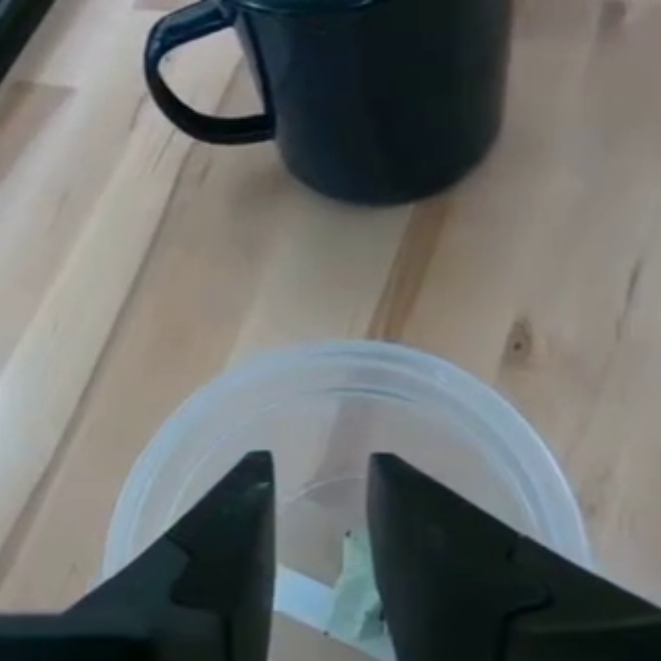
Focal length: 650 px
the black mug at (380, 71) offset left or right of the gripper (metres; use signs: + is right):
0.023
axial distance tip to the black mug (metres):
0.104
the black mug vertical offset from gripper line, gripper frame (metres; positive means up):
0.072
